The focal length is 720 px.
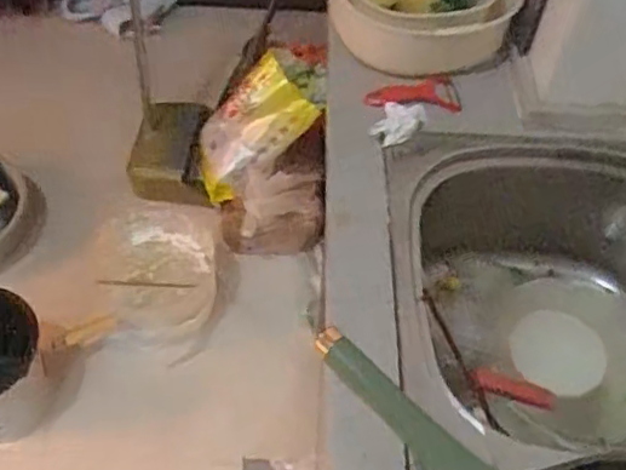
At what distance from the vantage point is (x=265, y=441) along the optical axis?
1395 mm

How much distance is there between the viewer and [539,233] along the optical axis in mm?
951

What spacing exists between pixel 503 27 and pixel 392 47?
0.464 feet

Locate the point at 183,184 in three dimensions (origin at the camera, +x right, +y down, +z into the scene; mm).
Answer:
(-311, -121, 1722)

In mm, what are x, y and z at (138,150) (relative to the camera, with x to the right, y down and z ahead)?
(-418, -202, 1714)

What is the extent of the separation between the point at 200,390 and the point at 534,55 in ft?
3.048

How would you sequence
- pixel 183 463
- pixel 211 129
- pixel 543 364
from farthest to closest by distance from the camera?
pixel 211 129
pixel 183 463
pixel 543 364

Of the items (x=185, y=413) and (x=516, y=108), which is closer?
(x=516, y=108)

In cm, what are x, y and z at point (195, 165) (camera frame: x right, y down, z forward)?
(-27.4, -16.2, 167.5)

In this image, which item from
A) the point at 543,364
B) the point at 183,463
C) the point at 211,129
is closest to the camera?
the point at 543,364

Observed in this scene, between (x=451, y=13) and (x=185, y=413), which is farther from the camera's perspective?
(x=185, y=413)

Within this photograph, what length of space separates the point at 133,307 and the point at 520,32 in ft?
3.100

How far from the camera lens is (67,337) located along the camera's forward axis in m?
1.451

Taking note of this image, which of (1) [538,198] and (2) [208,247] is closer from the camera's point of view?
(1) [538,198]

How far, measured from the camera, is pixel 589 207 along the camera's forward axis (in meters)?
0.921

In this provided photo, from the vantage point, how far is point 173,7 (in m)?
2.050

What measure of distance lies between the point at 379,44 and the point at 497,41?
6.03 inches

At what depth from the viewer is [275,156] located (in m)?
1.632

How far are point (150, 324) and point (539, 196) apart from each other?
86.1cm

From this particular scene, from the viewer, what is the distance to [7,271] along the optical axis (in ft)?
5.025

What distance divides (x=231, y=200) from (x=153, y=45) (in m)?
0.767

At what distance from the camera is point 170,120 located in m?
1.676

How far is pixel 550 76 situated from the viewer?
90.9 cm
